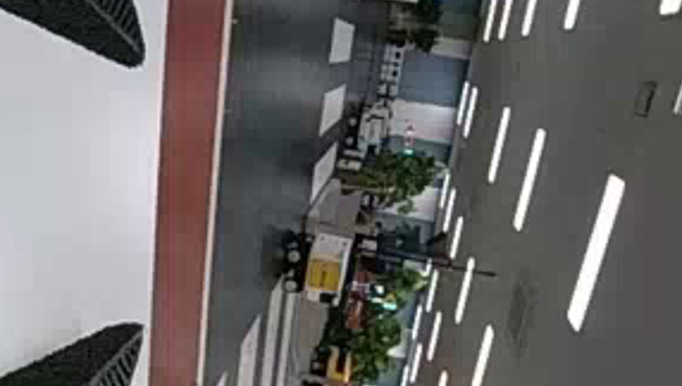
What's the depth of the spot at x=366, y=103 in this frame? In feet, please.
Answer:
38.3
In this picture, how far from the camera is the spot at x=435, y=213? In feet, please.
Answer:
44.4
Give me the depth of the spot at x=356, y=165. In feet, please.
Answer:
30.1
